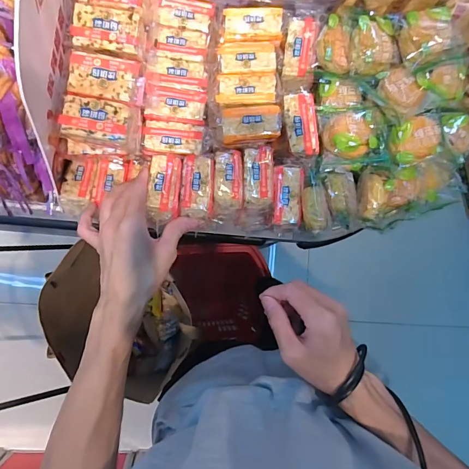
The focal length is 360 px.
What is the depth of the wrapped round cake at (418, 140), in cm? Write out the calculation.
Endpoints: (388, 140), (441, 140)
True size ≈ 6.1 cm
Apparent size = 441 − 388 = 53 px
Depth = focal length × true size ÷ apparent size = 360 × 6.1 ÷ 53 = 41.4 cm
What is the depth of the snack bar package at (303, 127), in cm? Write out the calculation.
Endpoints: (297, 93), (304, 156)
True size ≈ 7.5 cm
Apparent size = √((304 − 297)² + (156 − 93)²) = 63 px
Depth = focal length × true size ÷ apparent size = 360 × 7.5 ÷ 63 = 42.9 cm
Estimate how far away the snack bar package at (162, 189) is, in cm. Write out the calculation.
Endpoints: (165, 154), (159, 233)
True size ≈ 9.2 cm
Apparent size = √((165 − 159)² + (233 − 154)²) = 79 px
Depth = focal length × true size ÷ apparent size = 360 × 9.2 ÷ 79 = 41.9 cm
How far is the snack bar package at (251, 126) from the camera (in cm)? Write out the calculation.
Endpoints: (221, 127), (281, 123)
True size ≈ 7.2 cm
Apparent size = √((281 − 221)² + (127 − 123)²) = 60 px
Depth = focal length × true size ÷ apparent size = 360 × 7.2 ÷ 60 = 43.2 cm
